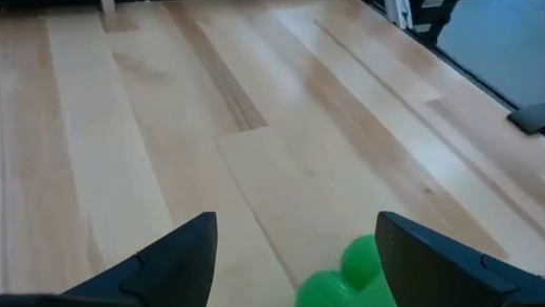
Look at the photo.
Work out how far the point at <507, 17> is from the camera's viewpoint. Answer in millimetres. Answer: Approximately 2734 millimetres.
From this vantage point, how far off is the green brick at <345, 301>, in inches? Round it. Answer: Approximately 6 inches.
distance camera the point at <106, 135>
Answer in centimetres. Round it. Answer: Approximately 22 centimetres.
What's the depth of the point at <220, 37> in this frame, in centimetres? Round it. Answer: Approximately 33 centimetres.
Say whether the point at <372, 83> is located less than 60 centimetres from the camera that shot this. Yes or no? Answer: Yes.
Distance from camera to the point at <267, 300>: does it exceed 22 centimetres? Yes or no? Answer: No.
